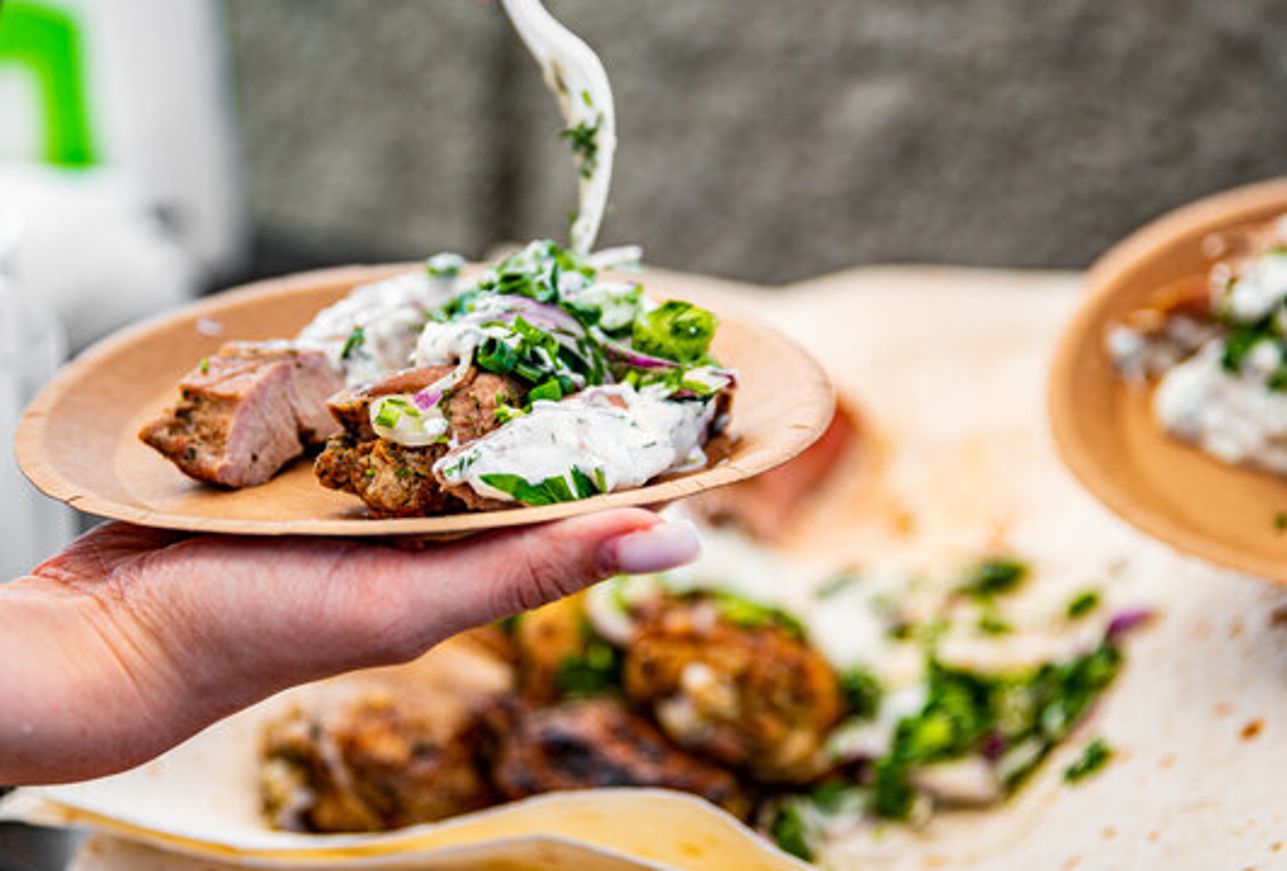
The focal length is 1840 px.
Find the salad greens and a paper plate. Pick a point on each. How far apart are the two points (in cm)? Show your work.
Salad greens: pixel (581, 330), depth: about 41.6 cm
Paper plate: pixel (301, 504), depth: about 40.8 cm
Difference in the image plane: about 7.3 cm
Depth difference = 41.6 - 40.8 = 0.8 cm
Total distance = sqrt(difference in the image plane^2 + depth difference^2) = sqrt(7.3^2 + 0.8^2) = 7.3 cm
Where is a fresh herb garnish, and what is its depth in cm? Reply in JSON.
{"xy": [990, 722], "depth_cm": 55.4}
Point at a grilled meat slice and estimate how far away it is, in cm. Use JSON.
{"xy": [598, 753], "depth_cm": 51.2}
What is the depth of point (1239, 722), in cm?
49.9
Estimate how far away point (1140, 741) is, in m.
0.52
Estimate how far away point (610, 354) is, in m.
0.42
